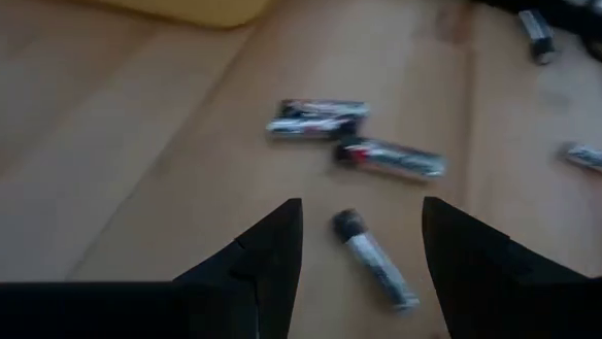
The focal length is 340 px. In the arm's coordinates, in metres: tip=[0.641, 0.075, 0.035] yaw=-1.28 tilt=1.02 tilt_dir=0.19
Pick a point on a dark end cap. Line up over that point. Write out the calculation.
Dark end cap: pixel (348, 224)
Where the gripper would land: (336, 250)
Offset right in the image ≈ 0.005 m
Offset up in the image ≈ 0.010 m
Image right, in the arm's axes = (cos(yaw), sin(yaw)) = (cos(-1.28), sin(-1.28)) = (0.287, -0.958)
Image up, in the arm's axes = (-sin(yaw), cos(yaw)) = (0.958, 0.287)
Move = offset right × image right + offset up × image up = 0.005 × (0.287, -0.958) + 0.010 × (0.958, 0.287) = (0.011, -0.002) m
Goal = tip + move = (0.641, 0.075) + (0.011, -0.002) = (0.652, 0.073) m
Length of the move = √(0.011² + (-0.002)²) = 0.011 m
Lined up before the move (within 0.02 m)? 0.011 < 0.02, so yes
